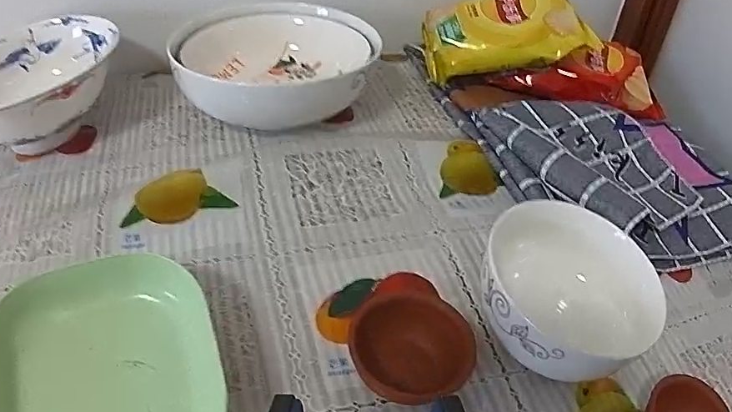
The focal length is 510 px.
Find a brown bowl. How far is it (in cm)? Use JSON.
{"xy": [413, 349], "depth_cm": 29.9}
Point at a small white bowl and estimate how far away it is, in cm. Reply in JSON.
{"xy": [42, 78], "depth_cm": 42.5}
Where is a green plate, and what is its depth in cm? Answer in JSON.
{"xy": [98, 384], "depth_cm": 25.4}
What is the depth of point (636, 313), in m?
0.30
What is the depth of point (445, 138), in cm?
46.4
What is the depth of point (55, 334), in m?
0.26
